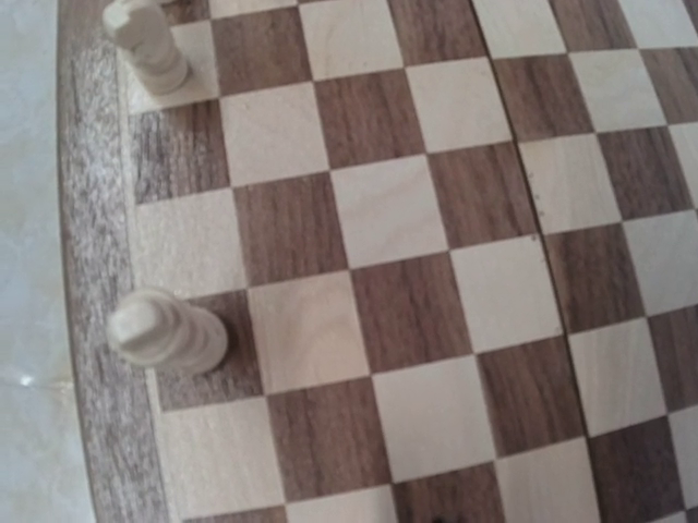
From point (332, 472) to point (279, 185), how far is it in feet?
0.273

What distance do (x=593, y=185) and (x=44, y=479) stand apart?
204mm

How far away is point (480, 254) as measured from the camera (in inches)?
6.31

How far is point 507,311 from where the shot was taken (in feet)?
0.515

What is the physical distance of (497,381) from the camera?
0.153 meters

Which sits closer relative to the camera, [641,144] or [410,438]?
[410,438]

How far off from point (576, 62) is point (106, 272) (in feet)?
0.547

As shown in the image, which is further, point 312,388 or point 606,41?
point 606,41

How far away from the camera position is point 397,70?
172mm

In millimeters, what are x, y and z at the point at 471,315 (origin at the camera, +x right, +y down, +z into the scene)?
(36, 15, 156)

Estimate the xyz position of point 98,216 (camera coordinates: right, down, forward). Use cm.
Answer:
(-7.4, -1.4, 16.0)

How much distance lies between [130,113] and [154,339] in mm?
95

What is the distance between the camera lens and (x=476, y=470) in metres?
0.148

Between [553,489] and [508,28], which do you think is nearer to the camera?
[553,489]

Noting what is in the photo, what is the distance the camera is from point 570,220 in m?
0.163

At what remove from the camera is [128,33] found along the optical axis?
13.7 centimetres

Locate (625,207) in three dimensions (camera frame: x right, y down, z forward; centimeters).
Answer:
(8.9, -1.7, 16.5)

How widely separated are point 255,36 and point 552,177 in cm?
10.5

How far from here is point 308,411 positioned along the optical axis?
0.150 meters

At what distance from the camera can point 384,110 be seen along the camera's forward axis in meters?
0.169
